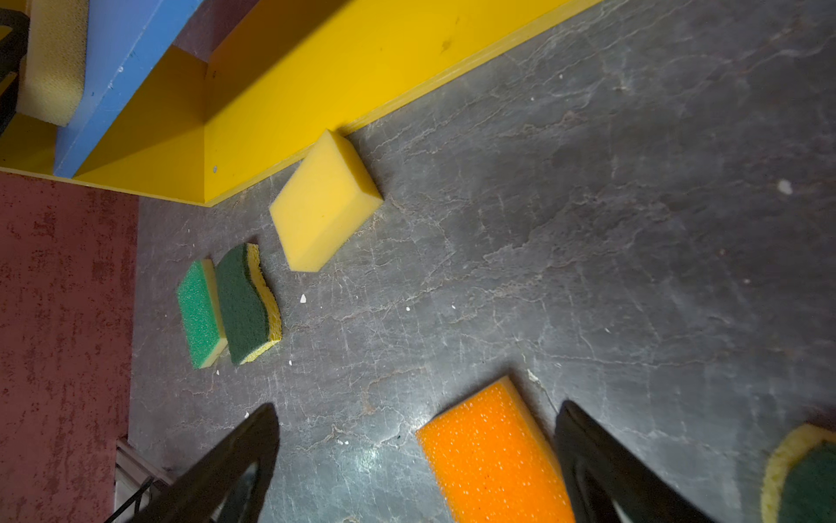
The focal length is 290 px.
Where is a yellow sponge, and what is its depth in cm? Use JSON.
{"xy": [329, 198], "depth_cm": 23.7}
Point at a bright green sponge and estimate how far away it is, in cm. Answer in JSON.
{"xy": [198, 287], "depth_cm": 37.7}
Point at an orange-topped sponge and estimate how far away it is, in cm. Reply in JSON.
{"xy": [489, 453], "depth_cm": 16.7}
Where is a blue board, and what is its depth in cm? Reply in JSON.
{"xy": [132, 28], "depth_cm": 16.7}
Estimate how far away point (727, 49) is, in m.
0.14
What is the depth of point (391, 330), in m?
0.23
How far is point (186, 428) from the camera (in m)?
0.42
